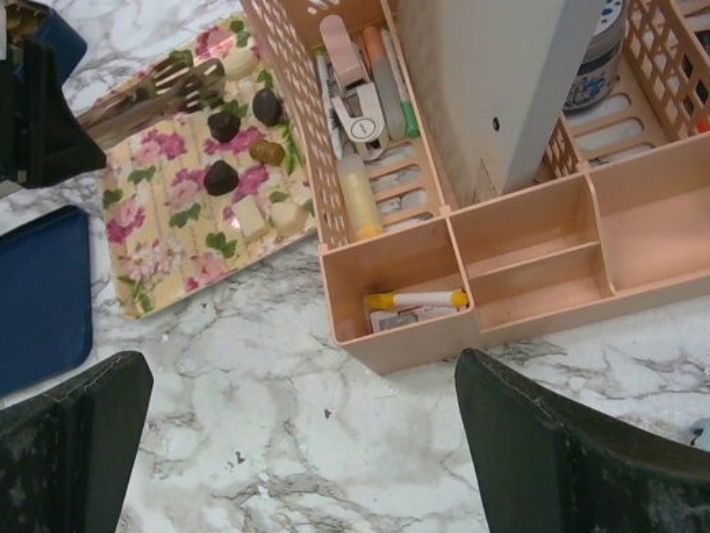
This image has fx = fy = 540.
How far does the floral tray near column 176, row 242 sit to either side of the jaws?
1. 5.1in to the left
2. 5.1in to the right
1
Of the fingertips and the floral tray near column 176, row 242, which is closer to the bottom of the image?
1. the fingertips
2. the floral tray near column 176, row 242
1
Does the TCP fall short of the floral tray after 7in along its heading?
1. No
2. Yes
2
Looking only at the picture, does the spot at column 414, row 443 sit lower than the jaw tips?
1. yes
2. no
1
